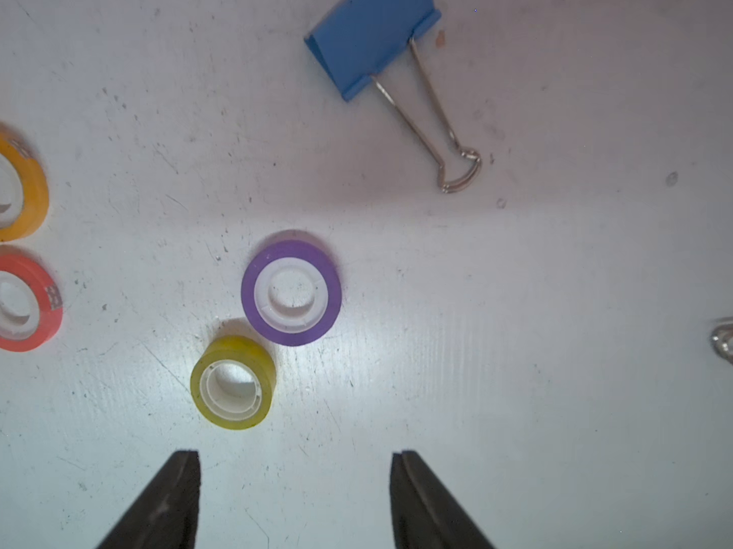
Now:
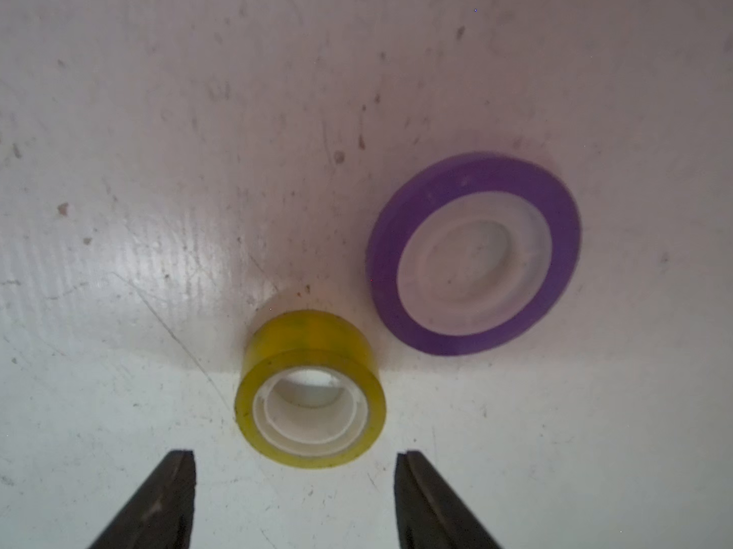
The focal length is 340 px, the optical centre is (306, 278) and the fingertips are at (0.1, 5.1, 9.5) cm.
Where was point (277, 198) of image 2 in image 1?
[196, 282]
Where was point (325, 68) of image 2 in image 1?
[201, 224]
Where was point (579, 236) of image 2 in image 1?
[341, 269]
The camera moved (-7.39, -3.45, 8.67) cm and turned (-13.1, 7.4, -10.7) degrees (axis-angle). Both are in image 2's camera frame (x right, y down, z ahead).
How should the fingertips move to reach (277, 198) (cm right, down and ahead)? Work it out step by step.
In image 1: (196, 282)
Lens distortion: small
Without the rotation = (196, 282) rotated by (13.1, -7.4, 10.7) degrees = (150, 175)
Disparity in x = 150 - 277 = -127 px
Pixels from centre = 150 - 306 = -156 px
Depth = (focal length * move right - pixels from centre * move ahead) / disparity = (340 * (-7.39) - (-156) * 8.67) / (-127) = (-2512.6 - (-1352.52)) / (-127) = -1160.08 / (-127) = 9.1 cm
Right of the camera = (x - centre x) * depth / focal length = (277 - 306) * 9.1 / 340 = -0.8 cm
Down from the camera = (y - centre y) * depth / focal length = (198 - 278) * 9.1 / 340 = -2.1 cm
Offset = (right, down, depth) - fingertips = (-0.8, -2.1, 9.1) - (0.1, 5.1, 9.5) = (-0.9, -7.2, -0.4) cm
If I closed now, would that point be between the fingertips? no
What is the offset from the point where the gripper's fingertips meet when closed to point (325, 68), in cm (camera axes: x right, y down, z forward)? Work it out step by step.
In image 1: (201, 224)
Lens distortion: small
Without the rotation = (201, 224) rotated by (13.1, -7.4, 10.7) degrees = (162, 109)
Disparity in x = 162 - 325 = -163 px
Pixels from centre = 162 - 306 = -144 px
Depth = (focal length * move right - pixels from centre * move ahead) / disparity = (340 * (-7.39) - (-144) * 8.67) / (-163) = (-2512.6 - (-1248.48)) / (-163) = -1264.12 / (-163) = 7.8 cm
Right of the camera ~ 0.4 cm
Down from the camera ~ -4.5 cm
Offset = (right, down, depth) - fingertips = (0.4, -4.5, 7.8) - (0.1, 5.1, 9.5) = (0.3, -9.6, -1.7) cm
If I closed now, would that point be between the fingertips? no
